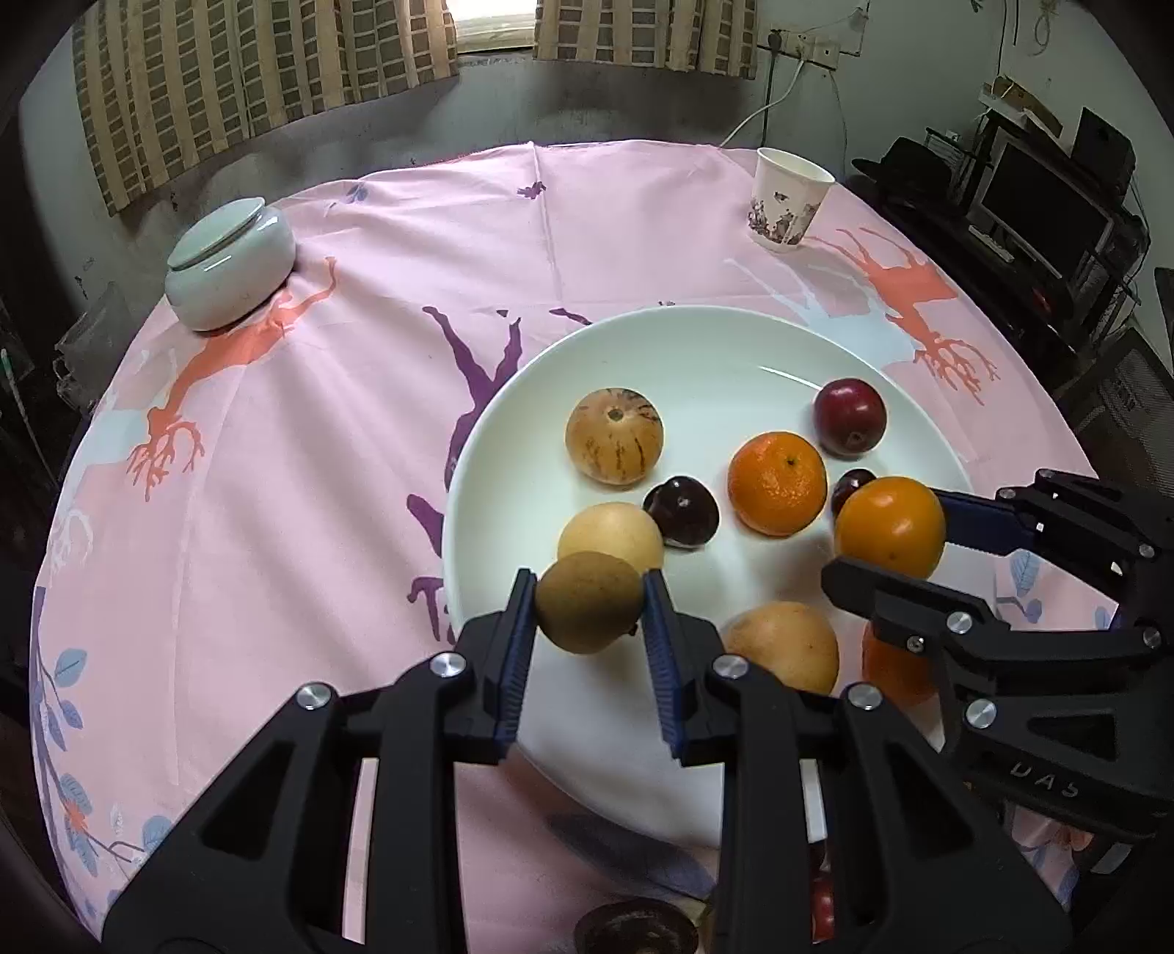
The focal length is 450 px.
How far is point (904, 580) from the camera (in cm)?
9.7
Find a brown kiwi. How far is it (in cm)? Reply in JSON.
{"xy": [588, 602], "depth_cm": 10.8}
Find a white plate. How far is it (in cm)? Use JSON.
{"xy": [705, 346], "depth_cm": 23.5}
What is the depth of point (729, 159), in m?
0.467
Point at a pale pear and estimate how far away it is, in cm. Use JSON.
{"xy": [611, 534], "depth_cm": 15.4}
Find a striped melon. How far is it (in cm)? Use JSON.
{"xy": [615, 435], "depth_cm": 18.0}
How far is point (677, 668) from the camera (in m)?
0.081
